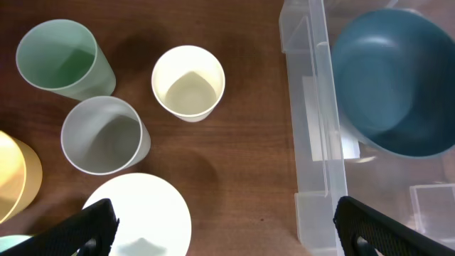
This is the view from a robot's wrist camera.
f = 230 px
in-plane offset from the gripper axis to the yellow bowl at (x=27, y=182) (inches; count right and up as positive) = [-8.5, -3.4]
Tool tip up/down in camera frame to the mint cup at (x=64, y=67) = up
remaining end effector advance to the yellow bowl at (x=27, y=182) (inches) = 4.9
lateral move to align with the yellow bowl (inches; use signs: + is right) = -8.5
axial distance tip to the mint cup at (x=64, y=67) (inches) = 8.7
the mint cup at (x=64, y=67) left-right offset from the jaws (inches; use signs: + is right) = -8.1
